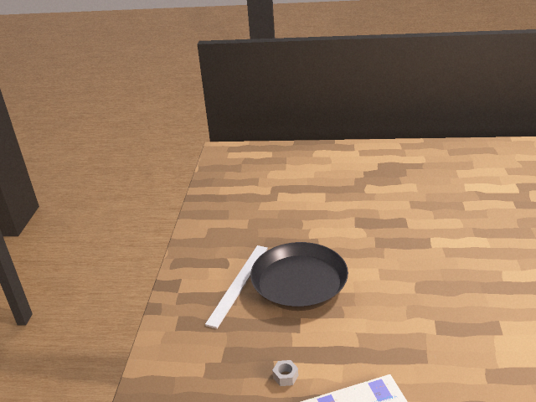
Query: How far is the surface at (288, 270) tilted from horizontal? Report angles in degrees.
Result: 0
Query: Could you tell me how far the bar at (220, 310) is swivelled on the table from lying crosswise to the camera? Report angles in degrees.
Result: 68
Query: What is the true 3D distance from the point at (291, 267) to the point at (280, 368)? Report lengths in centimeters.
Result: 18.4
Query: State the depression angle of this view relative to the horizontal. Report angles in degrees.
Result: 34
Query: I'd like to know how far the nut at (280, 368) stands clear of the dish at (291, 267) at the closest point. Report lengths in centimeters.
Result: 8.2
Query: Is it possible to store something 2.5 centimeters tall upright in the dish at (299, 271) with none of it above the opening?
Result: No.
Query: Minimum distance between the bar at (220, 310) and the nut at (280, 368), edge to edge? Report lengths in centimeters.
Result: 10.4
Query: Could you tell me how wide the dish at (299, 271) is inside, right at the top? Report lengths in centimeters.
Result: 13.0
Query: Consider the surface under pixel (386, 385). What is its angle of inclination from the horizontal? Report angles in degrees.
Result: 0
